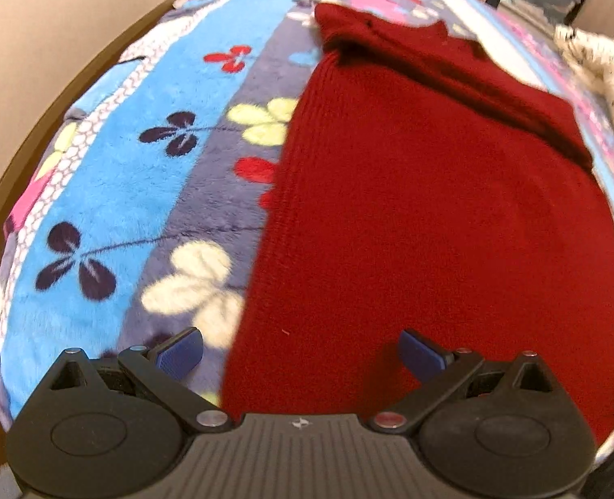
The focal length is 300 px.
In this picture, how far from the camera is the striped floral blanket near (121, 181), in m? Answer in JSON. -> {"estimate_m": 0.187}
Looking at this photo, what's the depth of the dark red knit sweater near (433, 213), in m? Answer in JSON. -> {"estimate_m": 0.201}
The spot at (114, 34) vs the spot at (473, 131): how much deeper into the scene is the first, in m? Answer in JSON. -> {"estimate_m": 0.673}
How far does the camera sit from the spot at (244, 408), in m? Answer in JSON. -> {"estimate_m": 0.133}
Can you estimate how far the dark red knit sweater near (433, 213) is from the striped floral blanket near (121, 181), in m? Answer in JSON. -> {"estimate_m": 0.226}
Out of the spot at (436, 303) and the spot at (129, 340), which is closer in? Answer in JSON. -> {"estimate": "spot at (129, 340)"}
